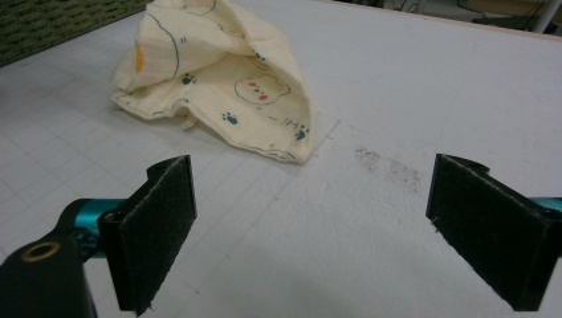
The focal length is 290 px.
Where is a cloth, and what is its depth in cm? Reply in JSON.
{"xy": [210, 70], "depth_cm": 27.9}
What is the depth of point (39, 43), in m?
0.364
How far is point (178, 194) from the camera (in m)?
0.090
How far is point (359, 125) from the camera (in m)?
0.238
